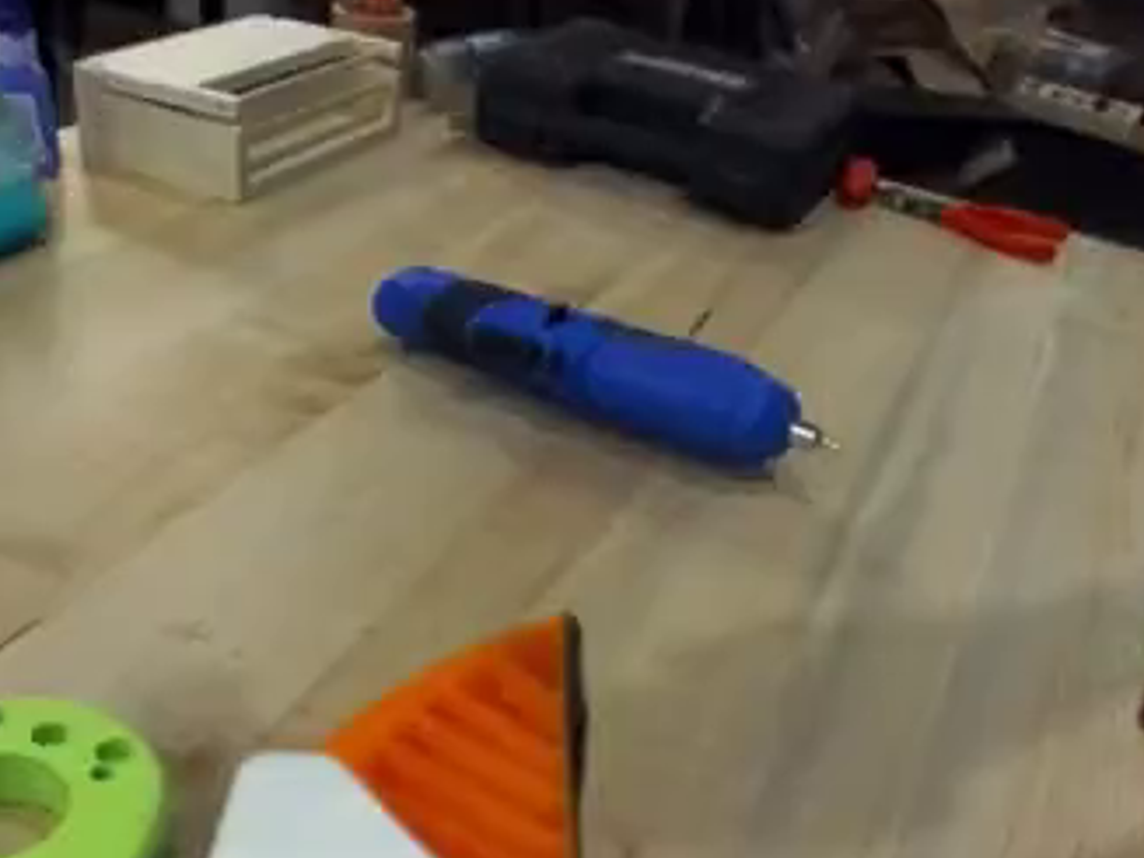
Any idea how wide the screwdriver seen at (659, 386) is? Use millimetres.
44

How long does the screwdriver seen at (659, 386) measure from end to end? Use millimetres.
224

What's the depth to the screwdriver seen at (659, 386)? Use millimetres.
552

